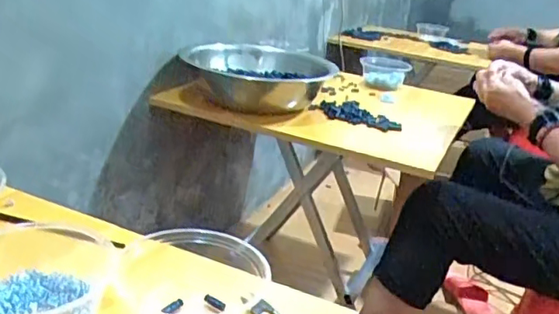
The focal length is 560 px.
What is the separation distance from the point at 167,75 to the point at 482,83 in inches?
23.90

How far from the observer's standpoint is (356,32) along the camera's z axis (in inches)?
80.58

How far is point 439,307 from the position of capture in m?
1.377

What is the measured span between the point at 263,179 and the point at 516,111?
894 mm

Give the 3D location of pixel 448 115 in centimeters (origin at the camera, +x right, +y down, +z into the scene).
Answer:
(43.1, -10.6, 143.0)

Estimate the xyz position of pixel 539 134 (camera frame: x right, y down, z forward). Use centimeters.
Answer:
(44.5, -3.8, 95.9)

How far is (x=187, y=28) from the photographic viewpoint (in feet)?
3.854

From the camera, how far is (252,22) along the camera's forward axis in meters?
1.403

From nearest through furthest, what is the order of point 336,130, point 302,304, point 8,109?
point 302,304
point 8,109
point 336,130

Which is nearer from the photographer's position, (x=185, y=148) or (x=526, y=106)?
(x=526, y=106)

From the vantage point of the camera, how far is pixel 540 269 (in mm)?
960

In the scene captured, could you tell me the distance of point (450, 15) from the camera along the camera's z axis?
7.690 feet

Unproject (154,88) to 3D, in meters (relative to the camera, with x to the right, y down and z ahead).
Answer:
(-0.243, -0.133, 1.085)

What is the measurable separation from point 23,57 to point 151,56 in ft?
1.050

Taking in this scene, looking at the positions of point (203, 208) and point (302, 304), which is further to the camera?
point (203, 208)

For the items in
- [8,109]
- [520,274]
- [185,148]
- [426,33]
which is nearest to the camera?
[8,109]

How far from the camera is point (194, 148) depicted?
126.0 centimetres

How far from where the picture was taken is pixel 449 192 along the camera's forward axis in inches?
38.13

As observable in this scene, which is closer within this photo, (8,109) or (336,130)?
(8,109)

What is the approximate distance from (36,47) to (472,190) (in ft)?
2.484

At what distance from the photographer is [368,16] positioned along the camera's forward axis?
209.5 centimetres

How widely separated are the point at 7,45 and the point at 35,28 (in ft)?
0.188

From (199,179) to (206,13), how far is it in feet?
1.247
